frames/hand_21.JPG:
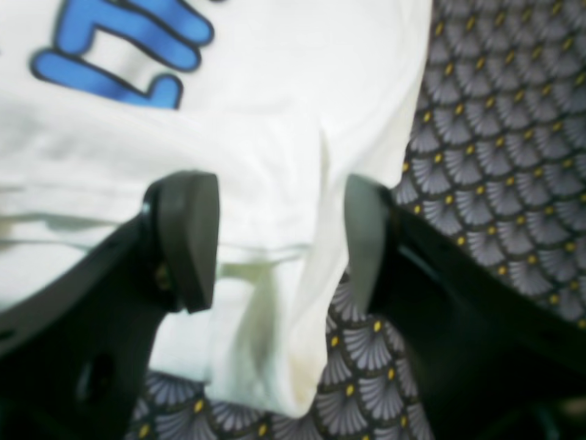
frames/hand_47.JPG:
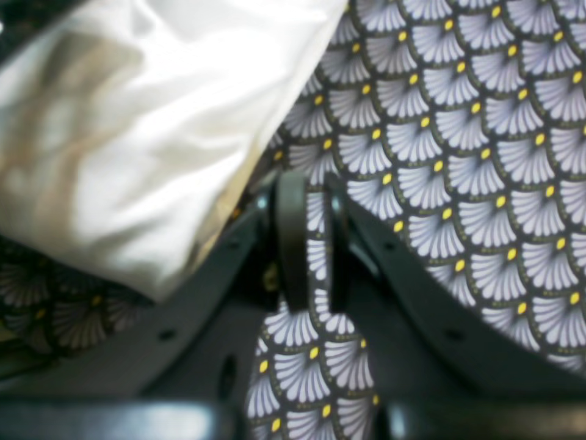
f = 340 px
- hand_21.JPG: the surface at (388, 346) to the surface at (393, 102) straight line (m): 0.15
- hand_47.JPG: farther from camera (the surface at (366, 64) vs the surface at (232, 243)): surface at (366, 64)
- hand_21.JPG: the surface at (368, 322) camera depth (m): 0.20
